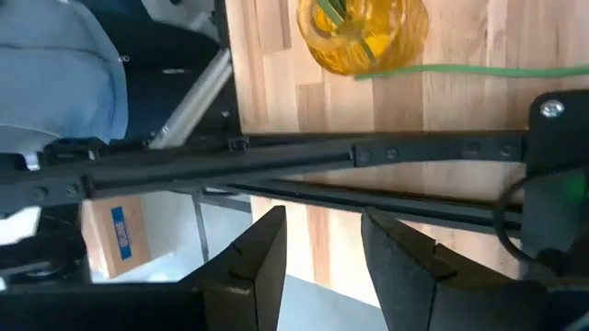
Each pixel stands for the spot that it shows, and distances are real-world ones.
spatial distance point (147, 247) to point (259, 291): 312.1 cm.
nearest pick (point (147, 247), point (81, 150)): Point (81, 150).
point (347, 233) camera range: 31.5 cm.
farthest of point (484, 78) and point (250, 38): Point (250, 38).
greater camera distance (point (259, 291), point (537, 107)): Point (537, 107).
spatial distance point (81, 150) to point (347, 233): 42.0 cm.
Distance (point (537, 107), point (484, 78)): 4.4 cm.
